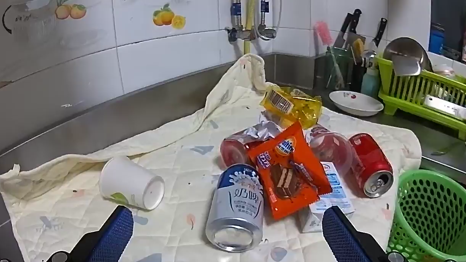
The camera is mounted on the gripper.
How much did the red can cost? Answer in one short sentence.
I can't tell its price from the photo.
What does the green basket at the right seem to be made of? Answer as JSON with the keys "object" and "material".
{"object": "green basket", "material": "plastic"}
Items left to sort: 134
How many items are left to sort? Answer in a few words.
134 items
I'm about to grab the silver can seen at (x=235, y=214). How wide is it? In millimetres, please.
I'd put it at 63 mm.
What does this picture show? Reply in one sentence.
A kitchen counter covered with a patterned cloth holds a paper cup, drink cans, snack wrappers and other packaging, with a green basket, a dish rack and utensils to the right.
